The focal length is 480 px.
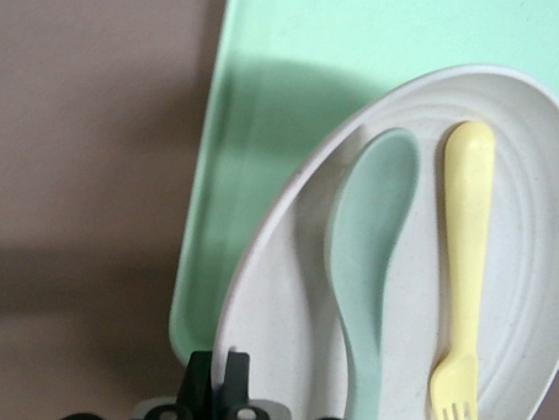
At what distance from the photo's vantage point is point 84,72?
18.9cm

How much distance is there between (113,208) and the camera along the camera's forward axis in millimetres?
209

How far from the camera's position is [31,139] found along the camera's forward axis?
188 millimetres

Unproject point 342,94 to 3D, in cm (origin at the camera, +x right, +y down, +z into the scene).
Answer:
(3.0, -5.5, 23.1)

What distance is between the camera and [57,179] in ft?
0.643

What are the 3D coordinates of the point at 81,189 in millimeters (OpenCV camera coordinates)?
(-86, -9, 201)

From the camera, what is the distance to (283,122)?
224 millimetres

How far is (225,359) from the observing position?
0.141 meters

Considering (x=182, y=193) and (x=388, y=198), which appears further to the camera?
(x=182, y=193)

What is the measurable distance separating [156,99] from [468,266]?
0.145 meters

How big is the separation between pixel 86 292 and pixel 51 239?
30 mm

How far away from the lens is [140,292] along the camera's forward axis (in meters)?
0.225

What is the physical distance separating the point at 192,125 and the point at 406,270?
11.0 cm

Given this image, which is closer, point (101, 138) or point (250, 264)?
point (250, 264)

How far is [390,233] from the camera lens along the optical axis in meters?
0.168

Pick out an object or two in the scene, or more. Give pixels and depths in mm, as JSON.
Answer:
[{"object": "grey-green spoon", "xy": [368, 251], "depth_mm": 165}, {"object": "yellow fork", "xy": [463, 288], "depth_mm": 194}, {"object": "plate", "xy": [541, 264], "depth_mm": 209}]

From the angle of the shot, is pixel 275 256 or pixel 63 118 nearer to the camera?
pixel 275 256

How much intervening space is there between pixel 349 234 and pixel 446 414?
107 mm
